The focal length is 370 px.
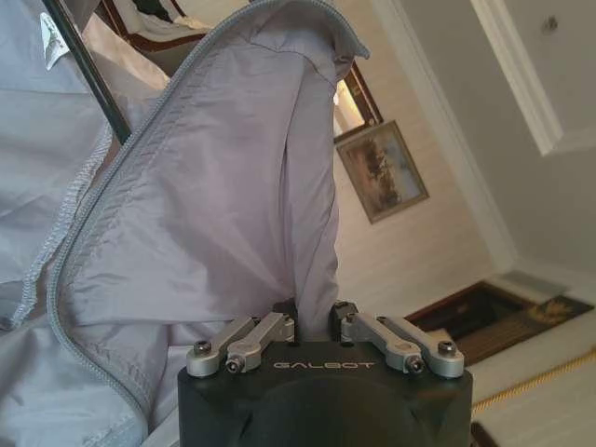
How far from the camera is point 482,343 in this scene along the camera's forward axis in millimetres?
2527

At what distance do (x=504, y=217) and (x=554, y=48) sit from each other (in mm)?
1671

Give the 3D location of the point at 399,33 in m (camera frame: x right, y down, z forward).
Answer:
(1.012, -1.822, 3.433)

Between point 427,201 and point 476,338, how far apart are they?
1401mm

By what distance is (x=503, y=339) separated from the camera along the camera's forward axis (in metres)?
2.457

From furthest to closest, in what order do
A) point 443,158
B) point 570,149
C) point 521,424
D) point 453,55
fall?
point 443,158 > point 453,55 > point 570,149 > point 521,424

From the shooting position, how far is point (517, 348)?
232.3 cm

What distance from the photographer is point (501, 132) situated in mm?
2850

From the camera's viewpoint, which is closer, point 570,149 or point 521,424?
point 521,424

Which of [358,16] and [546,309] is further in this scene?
[358,16]

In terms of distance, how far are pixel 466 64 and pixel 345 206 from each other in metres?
1.542

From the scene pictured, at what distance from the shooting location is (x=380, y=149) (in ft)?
11.491

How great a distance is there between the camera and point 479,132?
124.27 inches

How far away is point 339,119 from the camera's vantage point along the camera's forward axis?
3395mm

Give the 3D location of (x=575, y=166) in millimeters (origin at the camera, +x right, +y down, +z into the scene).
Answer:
(1782, -377, 2281)

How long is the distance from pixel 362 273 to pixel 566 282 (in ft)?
5.373

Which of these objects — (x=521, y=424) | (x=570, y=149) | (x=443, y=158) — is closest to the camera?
(x=521, y=424)

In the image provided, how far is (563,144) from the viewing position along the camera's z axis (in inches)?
93.11

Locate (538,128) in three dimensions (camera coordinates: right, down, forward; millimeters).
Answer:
(1685, -665, 2476)

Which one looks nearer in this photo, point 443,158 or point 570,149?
point 570,149

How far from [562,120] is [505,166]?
2.243ft

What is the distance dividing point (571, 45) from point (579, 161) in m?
0.682

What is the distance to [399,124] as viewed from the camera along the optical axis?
3.491 m
